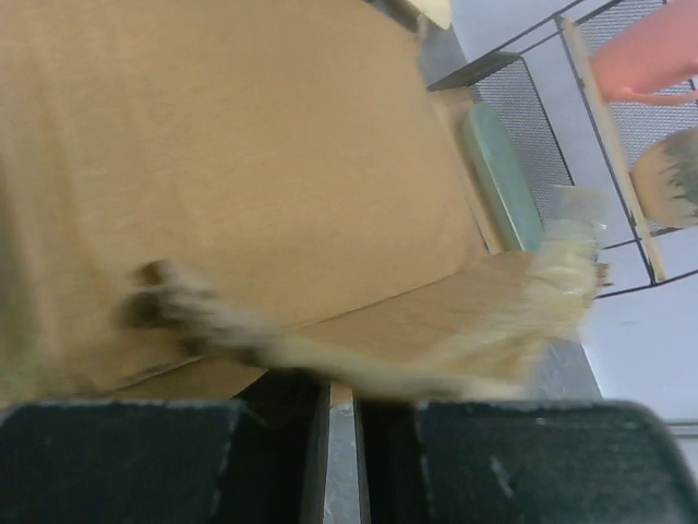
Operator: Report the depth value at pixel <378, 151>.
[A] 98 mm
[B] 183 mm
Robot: B
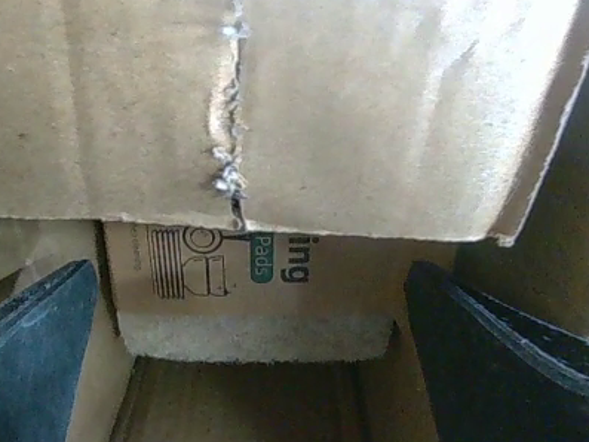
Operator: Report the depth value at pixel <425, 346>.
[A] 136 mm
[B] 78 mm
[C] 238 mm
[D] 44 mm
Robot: A
